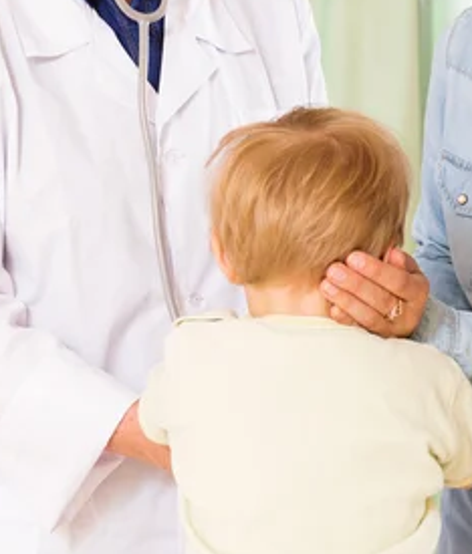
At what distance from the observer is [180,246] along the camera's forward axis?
1.56 meters

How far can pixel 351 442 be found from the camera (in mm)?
1175

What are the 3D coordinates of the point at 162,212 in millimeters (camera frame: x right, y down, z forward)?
(-75, -66, 1536)

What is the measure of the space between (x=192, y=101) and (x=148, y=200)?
0.13m

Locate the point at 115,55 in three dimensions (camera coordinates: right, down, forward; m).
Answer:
(-0.13, -0.23, 1.57)

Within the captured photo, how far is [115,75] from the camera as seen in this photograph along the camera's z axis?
157cm

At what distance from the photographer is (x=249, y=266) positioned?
1.28 meters

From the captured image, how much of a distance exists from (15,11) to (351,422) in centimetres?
62

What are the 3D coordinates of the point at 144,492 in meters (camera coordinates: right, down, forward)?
(-0.09, 0.22, 1.55)

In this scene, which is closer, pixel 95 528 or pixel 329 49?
pixel 95 528

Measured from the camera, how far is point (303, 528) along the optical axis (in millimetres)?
1175

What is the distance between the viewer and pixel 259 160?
49.5 inches

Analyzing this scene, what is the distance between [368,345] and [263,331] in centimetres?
9

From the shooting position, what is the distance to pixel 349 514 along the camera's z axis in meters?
1.17

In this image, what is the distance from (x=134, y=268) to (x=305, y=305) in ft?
0.97

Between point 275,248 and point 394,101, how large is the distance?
202 cm

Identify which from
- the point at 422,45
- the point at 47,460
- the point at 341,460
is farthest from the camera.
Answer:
the point at 422,45

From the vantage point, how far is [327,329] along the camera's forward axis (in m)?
1.23

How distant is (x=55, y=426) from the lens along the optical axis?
142 cm

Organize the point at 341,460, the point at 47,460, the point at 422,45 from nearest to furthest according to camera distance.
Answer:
1. the point at 341,460
2. the point at 47,460
3. the point at 422,45

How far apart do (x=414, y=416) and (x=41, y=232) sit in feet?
1.52

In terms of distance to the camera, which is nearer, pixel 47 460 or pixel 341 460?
pixel 341 460
